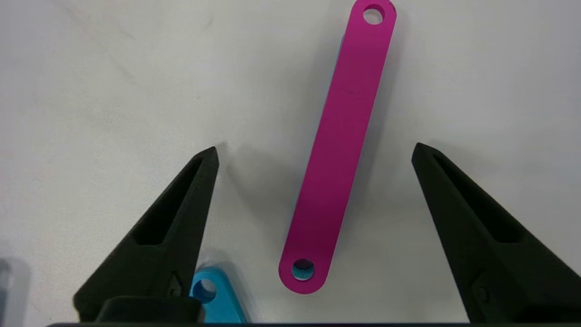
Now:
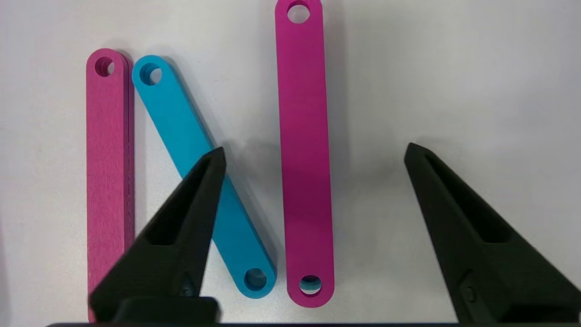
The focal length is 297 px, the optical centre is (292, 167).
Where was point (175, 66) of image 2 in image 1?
[238, 270]
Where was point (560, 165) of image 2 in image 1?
out of view
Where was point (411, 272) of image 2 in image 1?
out of view
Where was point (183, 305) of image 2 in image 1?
on the gripper
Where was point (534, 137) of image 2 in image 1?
out of view
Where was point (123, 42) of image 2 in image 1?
hidden
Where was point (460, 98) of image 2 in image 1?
out of view
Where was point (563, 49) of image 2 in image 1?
out of view
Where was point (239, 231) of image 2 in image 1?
out of view
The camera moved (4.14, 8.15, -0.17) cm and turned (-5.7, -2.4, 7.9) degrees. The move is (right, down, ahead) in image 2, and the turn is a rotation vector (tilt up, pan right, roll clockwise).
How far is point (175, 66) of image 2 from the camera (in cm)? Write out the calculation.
Same point in image 1: (238, 270)
Lens distortion: small
Corrected for the turn = (238, 270) rotated by (5.7, 2.4, -7.9) degrees = (264, 243)
Disparity in y = 243 - 66 = 177 px
Pixels from centre = 243 - 167 = 76 px
Depth = (focal length * move down - pixels from centre * move ahead) / disparity = (297 * 8.15 - 76 * (-0.17)) / 177 = (2420.55 - (-12.92)) / 177 = 2433.47 / 177 = 13.7 cm
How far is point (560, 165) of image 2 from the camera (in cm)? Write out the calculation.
Same point in image 1: out of view, so can't triangulate
Estimated depth: about 12.5 cm
